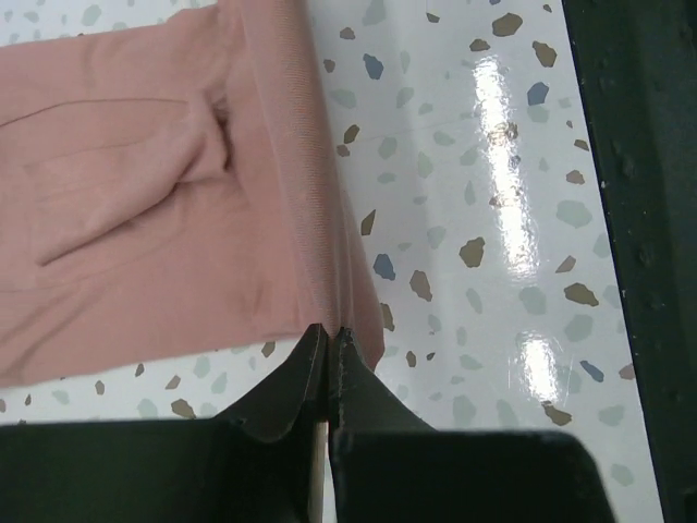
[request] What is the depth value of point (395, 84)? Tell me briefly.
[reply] I'd say 0.281 meters.
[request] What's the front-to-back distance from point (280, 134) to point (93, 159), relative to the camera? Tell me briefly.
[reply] Approximately 0.147 meters.
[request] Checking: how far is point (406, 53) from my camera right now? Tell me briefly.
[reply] The depth is 0.280 meters.
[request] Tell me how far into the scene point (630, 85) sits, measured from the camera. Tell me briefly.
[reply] Maybe 0.253 meters.
